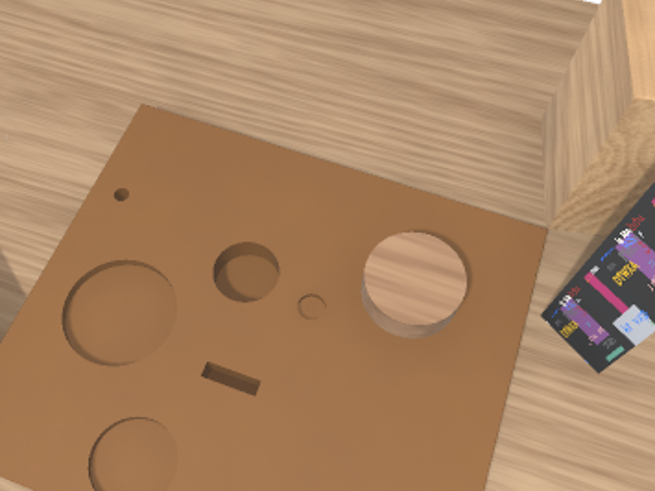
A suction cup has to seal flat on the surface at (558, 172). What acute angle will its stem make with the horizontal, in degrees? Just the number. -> 0
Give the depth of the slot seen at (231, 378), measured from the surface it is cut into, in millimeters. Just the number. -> 13
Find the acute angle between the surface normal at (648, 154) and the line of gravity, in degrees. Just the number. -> 90
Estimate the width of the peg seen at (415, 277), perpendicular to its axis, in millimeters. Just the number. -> 43
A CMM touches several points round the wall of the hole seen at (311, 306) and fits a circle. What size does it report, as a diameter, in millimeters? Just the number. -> 12
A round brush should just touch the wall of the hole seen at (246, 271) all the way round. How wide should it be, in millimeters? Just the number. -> 30
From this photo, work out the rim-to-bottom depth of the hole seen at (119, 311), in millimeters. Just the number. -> 5
